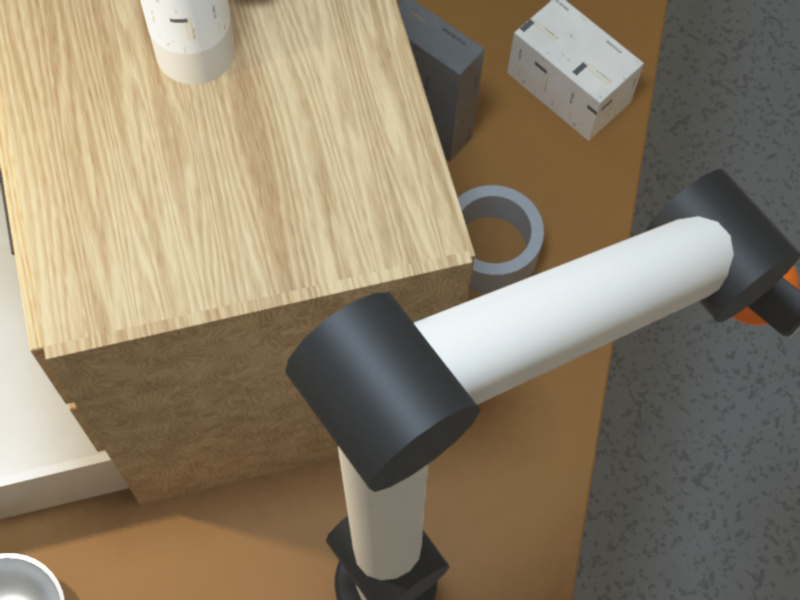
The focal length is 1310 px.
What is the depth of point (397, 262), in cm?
92.0
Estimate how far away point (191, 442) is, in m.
1.121
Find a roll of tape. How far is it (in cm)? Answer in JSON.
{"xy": [517, 216], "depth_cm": 135.0}
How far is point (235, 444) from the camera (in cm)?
115.7
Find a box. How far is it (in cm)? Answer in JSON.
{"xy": [574, 67], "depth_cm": 136.0}
